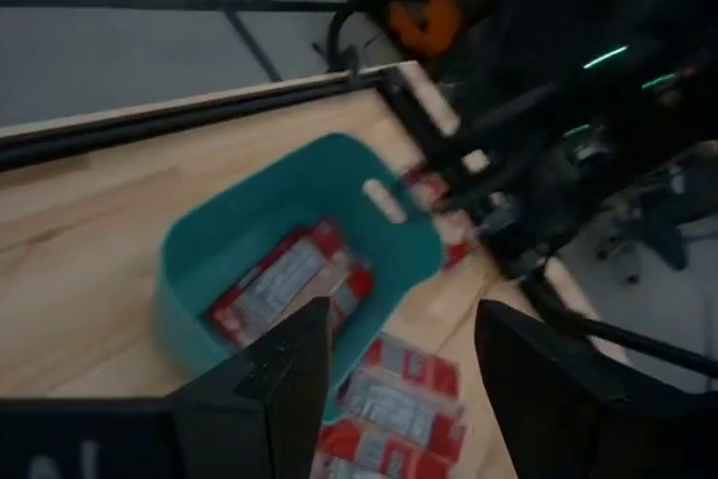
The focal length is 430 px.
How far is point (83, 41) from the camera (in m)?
1.42
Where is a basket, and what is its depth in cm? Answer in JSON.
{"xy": [305, 190], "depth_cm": 50.5}
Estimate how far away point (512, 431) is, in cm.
8.5
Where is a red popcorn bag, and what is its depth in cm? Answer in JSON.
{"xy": [416, 417], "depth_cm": 45.3}
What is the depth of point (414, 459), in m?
0.43
